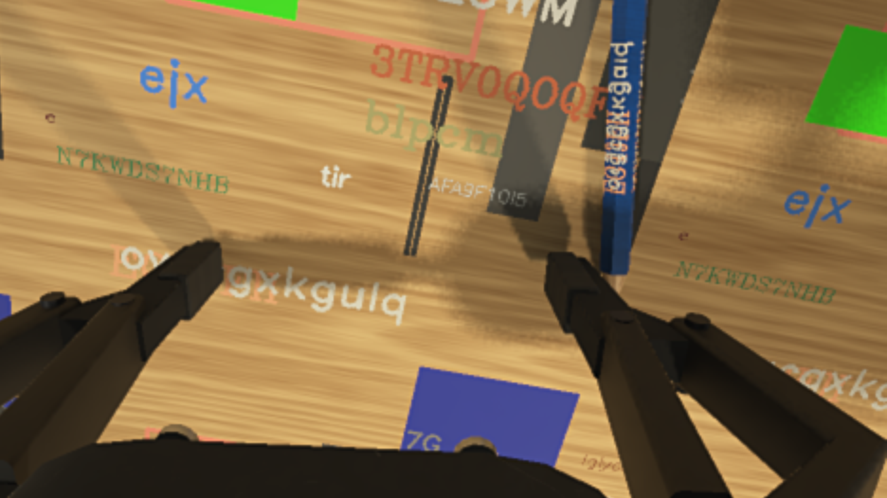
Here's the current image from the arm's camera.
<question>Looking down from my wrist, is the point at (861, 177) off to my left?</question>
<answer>no</answer>
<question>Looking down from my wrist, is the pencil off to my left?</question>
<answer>no</answer>
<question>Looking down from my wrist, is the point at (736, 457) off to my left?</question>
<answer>no</answer>
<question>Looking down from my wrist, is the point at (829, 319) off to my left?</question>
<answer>no</answer>
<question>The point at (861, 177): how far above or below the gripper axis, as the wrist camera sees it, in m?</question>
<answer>0.026 meters up</answer>
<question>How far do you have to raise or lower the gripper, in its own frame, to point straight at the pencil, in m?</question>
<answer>0.046 meters up</answer>
